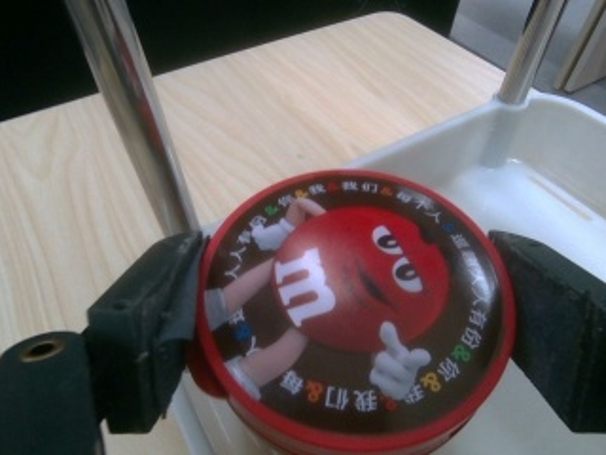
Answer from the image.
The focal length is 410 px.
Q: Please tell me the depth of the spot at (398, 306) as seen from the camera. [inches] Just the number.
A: 3.1
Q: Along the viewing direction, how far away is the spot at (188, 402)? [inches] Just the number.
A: 4.3
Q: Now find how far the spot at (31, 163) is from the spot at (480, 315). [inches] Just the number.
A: 12.1
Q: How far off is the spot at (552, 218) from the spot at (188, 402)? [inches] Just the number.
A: 7.1
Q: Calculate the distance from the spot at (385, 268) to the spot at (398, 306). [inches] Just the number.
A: 0.3
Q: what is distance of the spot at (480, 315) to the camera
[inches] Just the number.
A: 3.1
